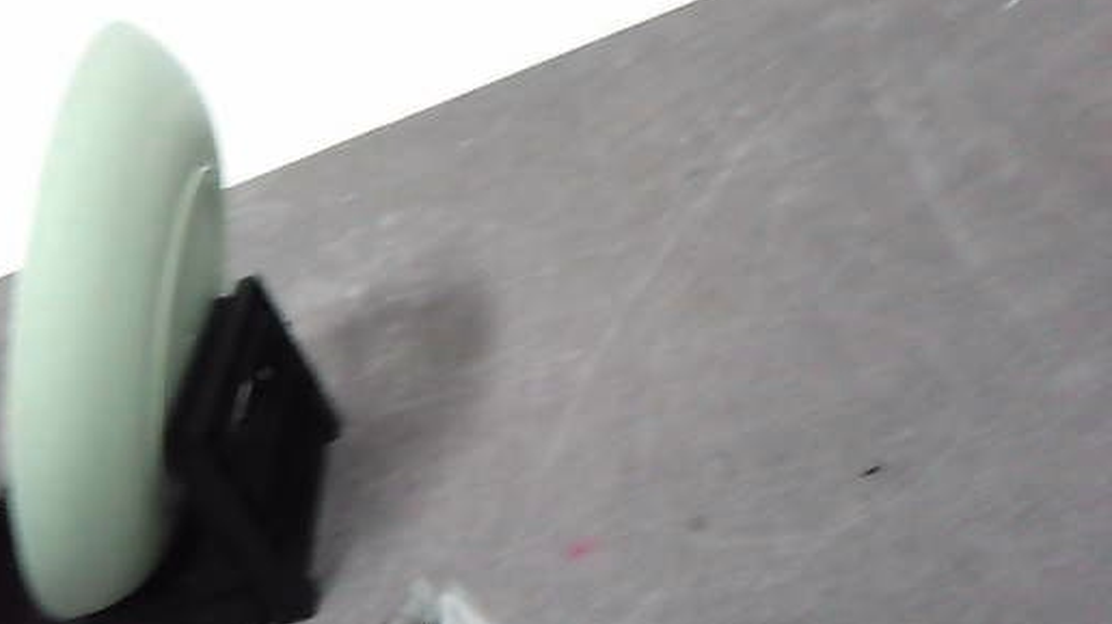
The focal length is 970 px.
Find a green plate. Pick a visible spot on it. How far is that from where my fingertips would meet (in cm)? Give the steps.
Where the fingertips would meet: at (437, 616), depth ~ 13.4 cm
Green plate: at (121, 279), depth ~ 25.3 cm
Forward = object depth - fingertip depth = 25.3 - 13.4 = 11.9 cm
Right of the fingertips ~ -8.2 cm
Down from the fingertips ~ -6.5 cm
Total distance = sqrt(forward**2 + right**2 + down**2) = sqrt(11.9**2 + (-8.2)**2 + (-6.5)**2) = 15.8 cm
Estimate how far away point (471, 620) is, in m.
0.126
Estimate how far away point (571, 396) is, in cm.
37.5
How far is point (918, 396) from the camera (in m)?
0.304
